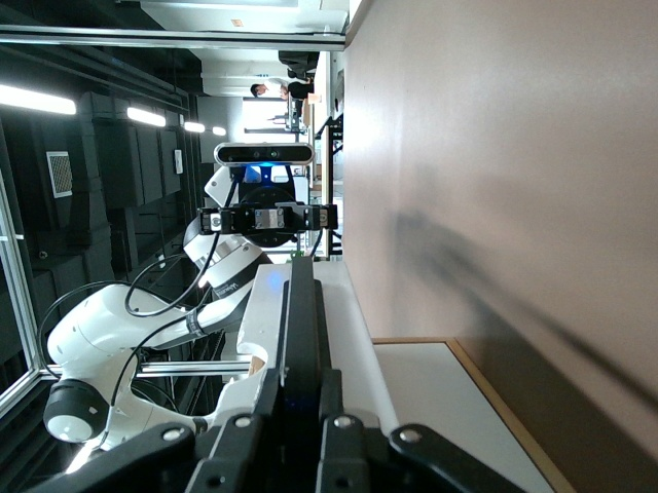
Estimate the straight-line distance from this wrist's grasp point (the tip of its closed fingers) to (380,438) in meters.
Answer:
0.052

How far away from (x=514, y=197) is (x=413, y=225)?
276mm

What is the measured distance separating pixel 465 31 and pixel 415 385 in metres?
0.349

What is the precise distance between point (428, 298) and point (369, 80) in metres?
0.587

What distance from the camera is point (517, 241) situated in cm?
31.2

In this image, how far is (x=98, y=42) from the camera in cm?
116.0

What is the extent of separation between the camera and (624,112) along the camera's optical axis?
0.199 metres

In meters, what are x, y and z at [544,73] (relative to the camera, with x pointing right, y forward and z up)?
(0.143, 0.266, 0.118)

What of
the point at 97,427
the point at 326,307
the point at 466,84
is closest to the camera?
the point at 326,307

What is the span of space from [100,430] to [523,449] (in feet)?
1.986

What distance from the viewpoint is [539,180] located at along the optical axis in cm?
28.1

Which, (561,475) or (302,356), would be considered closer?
(302,356)

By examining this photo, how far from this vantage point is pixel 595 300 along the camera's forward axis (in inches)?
9.02

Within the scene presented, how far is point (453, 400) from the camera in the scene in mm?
342

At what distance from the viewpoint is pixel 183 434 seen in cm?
11.0

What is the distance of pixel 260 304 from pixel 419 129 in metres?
0.389

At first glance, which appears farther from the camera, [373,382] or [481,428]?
[481,428]

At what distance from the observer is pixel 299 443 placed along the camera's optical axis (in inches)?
5.22

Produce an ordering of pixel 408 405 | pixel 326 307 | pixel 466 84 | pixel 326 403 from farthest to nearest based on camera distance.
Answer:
pixel 466 84 → pixel 408 405 → pixel 326 307 → pixel 326 403

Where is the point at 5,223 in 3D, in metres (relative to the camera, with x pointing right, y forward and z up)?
(-1.082, 1.308, 0.083)

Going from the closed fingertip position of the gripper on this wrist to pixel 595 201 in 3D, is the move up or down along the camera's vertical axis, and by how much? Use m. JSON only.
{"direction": "up", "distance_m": 0.086}

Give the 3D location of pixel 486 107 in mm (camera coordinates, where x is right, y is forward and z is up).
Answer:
(139, 355, 127)

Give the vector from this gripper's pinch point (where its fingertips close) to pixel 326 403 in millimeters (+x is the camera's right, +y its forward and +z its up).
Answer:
(9, -32, 8)

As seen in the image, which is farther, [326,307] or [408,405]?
[408,405]

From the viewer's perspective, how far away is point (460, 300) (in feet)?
1.399

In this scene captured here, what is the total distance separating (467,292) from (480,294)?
1.24 inches

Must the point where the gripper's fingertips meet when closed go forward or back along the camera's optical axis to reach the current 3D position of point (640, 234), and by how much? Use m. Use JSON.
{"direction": "forward", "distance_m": 0.032}
